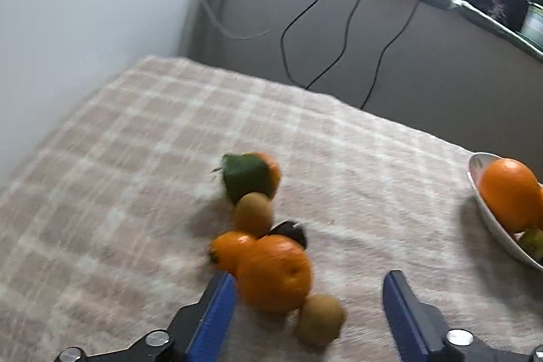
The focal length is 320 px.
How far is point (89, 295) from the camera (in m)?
0.131
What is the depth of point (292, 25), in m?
0.543
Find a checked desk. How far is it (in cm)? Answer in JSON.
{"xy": [122, 163], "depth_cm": 20.5}
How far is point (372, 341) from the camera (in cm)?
16.5
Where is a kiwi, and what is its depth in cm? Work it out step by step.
Position in the image: (320, 320)
Endpoints: (298, 311), (341, 330)
Apparent size = √((341 − 298)² + (330 − 311)²) = 47 px
Physical size ≈ 2.4 cm
Depth = focal length × physical size / apparent size = 320 × 2.4 / 47 = 16.3 cm
